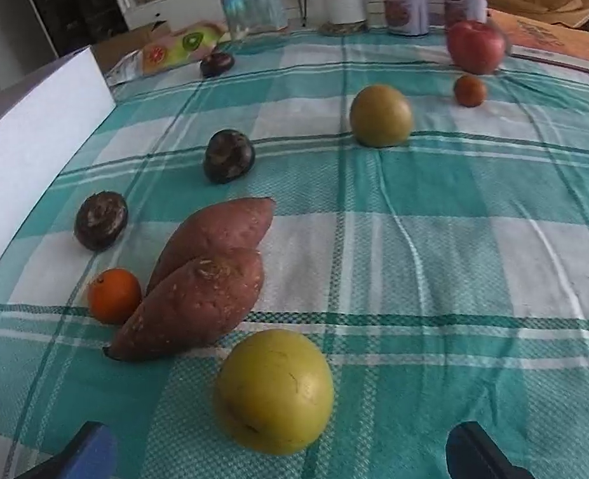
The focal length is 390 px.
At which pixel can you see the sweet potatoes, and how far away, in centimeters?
(197, 304), 17.2 centimeters

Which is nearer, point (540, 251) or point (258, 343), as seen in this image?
point (258, 343)

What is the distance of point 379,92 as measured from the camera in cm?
27.3

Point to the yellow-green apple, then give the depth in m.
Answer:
[275,391], 0.127 m

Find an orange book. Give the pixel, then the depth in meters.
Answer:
(553, 41), 0.418 meters

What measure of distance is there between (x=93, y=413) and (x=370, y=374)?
0.484 ft

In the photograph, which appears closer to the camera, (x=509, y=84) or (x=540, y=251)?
(x=540, y=251)

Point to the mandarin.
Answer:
(113, 296)

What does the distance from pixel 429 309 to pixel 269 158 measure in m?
0.176

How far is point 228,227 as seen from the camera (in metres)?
0.209

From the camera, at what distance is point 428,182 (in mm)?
261

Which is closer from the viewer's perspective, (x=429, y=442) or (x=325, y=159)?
(x=429, y=442)

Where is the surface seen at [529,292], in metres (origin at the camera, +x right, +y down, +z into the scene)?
(0.130, 0.024, 0.186)

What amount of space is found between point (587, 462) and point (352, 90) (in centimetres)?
36.6

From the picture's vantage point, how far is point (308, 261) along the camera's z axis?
223 millimetres

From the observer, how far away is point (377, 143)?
28.7 cm

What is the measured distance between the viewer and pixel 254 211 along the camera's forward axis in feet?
0.716

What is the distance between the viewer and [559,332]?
166 mm

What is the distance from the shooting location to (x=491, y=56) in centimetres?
35.9

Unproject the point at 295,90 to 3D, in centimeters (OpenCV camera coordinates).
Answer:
(0.2, -15.9, 39.5)

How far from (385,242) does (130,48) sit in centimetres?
291.6

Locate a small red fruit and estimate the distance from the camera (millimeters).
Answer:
(469, 91), 322 millimeters
